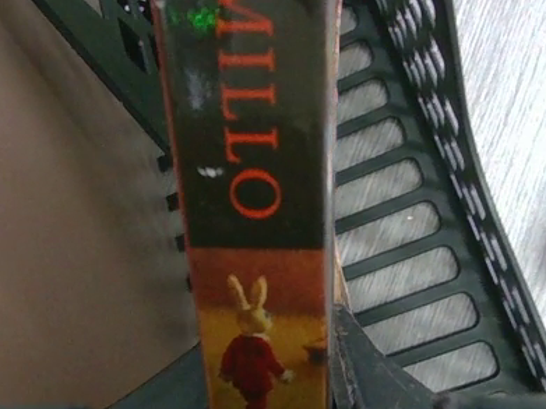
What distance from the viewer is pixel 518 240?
0.916 ft

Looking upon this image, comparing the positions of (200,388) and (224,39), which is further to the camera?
(200,388)

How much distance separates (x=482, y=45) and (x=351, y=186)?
0.322ft

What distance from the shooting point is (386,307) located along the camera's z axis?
0.29 meters

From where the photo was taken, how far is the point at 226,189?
58 millimetres

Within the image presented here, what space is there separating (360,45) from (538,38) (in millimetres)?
88

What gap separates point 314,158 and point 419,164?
0.25 metres

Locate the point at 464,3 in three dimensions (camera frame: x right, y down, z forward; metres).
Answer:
(0.100, -0.105, 0.316)

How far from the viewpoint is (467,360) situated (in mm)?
270

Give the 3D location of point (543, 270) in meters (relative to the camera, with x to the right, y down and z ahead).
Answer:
(0.126, 0.030, 0.273)

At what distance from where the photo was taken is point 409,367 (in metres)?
0.28

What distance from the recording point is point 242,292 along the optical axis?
62 mm

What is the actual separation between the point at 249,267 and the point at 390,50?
27.0 centimetres

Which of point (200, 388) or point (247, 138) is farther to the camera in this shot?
point (200, 388)

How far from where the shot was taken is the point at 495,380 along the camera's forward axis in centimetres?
26.3

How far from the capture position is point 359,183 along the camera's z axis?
1.003ft

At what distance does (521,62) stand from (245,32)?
284 millimetres

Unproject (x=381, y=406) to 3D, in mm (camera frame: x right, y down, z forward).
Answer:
(15, 27, 79)

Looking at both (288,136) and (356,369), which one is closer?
(288,136)

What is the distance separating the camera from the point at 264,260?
2.39 inches
